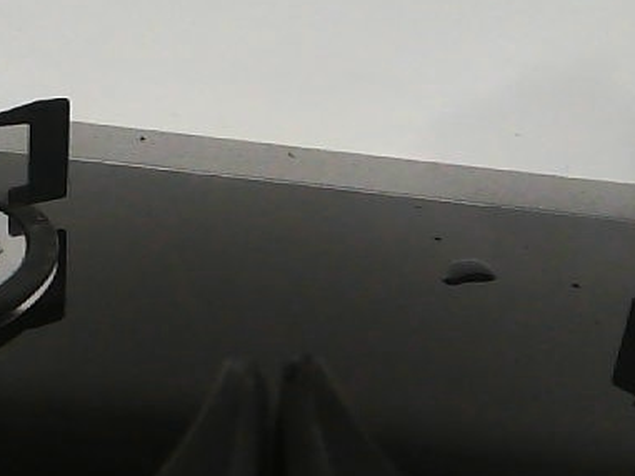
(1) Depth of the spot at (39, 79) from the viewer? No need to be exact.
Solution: 55 cm
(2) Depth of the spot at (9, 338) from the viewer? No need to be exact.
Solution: 30 cm
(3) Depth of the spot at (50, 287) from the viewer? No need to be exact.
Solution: 34 cm
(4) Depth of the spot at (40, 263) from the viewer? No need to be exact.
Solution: 34 cm
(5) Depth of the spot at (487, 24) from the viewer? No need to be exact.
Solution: 54 cm
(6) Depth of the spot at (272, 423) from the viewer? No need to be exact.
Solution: 11 cm
